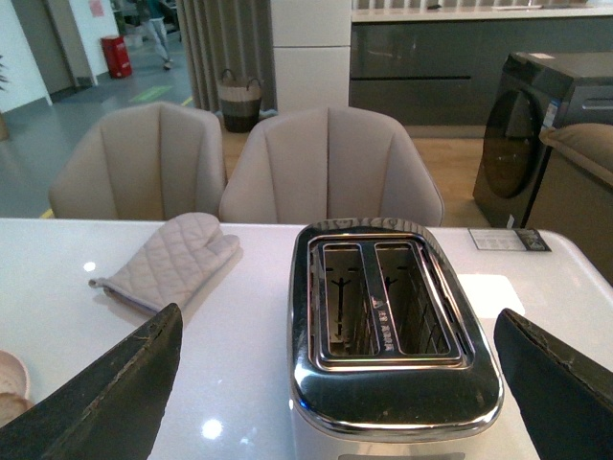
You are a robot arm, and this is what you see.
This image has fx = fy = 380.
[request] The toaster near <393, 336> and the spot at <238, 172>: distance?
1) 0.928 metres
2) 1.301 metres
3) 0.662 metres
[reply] 3
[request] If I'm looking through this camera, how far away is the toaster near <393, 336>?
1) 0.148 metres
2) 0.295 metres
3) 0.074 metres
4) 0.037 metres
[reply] 2
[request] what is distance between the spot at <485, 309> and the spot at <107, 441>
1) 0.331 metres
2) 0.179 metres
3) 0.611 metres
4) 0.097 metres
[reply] 3
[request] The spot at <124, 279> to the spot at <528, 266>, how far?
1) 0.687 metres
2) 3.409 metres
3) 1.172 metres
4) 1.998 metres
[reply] 1
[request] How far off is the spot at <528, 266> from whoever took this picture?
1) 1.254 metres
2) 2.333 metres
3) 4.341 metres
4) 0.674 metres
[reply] 4
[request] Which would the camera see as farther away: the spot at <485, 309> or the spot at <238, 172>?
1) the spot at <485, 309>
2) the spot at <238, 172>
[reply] 2
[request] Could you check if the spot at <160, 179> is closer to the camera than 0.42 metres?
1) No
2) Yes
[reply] 1
